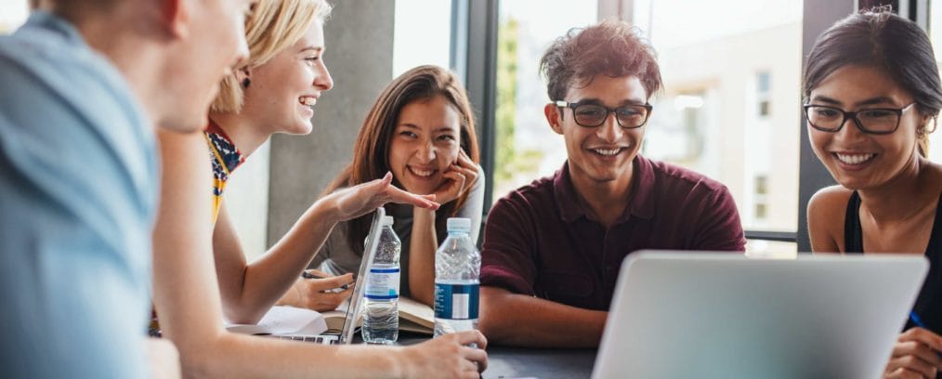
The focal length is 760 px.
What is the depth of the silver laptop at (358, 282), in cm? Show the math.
Endpoints: (383, 207), (282, 339)
True size ≈ 29.3 cm
Size in the image = √((383 - 282)² + (339 - 207)²) = 166 px
Depth = focal length · true size / size in the image = 760 · 29.3 / 166 = 134.1 cm
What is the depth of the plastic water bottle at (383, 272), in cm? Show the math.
Endpoints: (388, 215), (378, 344)
True size ≈ 27.2 cm
Size in the image = √((388 - 378)² + (344 - 215)²) = 129 px
Depth = focal length · true size / size in the image = 760 · 27.2 / 129 = 160.2 cm
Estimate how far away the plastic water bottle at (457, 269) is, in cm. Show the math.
Endpoints: (459, 217), (455, 333)
True size ≈ 21.6 cm
Size in the image = √((459 - 455)² + (333 - 217)²) = 116 px
Depth = focal length · true size / size in the image = 760 · 21.6 / 116 = 141.5 cm
